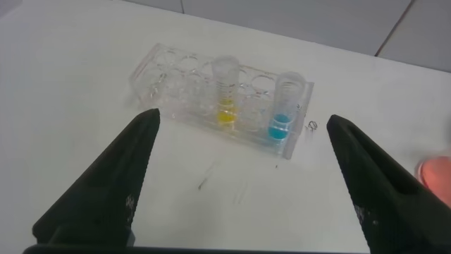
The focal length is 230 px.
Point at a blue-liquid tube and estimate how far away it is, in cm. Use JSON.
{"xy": [290, 82], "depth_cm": 24.0}
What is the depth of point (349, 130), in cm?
10.3
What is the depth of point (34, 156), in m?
0.336
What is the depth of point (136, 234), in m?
0.276
